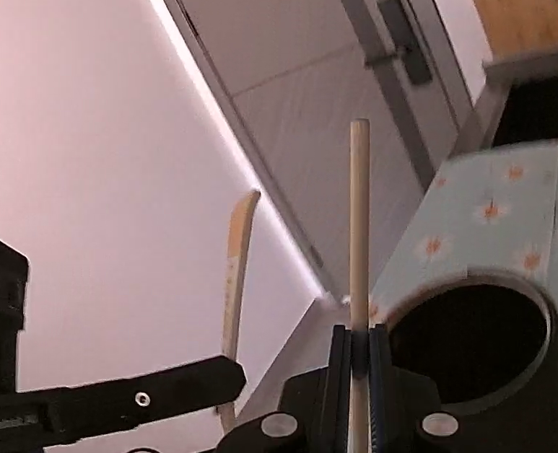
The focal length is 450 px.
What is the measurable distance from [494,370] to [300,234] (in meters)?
1.666

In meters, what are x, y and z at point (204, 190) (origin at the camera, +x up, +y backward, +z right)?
(0.137, -1.697, -0.289)

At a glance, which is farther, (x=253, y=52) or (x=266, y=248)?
(x=266, y=248)

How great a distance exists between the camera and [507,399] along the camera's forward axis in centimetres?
17.0

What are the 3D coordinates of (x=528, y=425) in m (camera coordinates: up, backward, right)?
(-0.102, -0.182, 0.122)

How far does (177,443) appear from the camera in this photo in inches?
59.23

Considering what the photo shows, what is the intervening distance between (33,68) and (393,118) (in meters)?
1.191

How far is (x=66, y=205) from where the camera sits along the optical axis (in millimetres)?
1310

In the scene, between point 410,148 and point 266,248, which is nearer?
point 410,148

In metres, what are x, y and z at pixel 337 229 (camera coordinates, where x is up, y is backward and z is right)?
(-0.010, -1.785, 0.236)

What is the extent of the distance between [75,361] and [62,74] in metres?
0.921

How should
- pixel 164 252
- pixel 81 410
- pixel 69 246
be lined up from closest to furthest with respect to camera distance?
pixel 81 410, pixel 69 246, pixel 164 252

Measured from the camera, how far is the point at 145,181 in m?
1.518

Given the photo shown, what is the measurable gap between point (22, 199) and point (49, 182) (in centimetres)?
10.7

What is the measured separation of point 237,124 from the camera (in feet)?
5.655

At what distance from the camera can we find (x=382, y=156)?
4.809ft

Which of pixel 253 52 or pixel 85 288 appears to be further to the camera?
pixel 253 52

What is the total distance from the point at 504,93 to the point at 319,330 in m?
1.369

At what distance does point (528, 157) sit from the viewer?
2.078 ft

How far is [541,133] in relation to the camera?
2.647 ft

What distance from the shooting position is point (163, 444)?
4.804ft

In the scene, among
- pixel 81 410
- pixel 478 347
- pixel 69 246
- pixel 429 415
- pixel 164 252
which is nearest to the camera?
pixel 429 415

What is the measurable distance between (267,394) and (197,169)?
0.940 metres
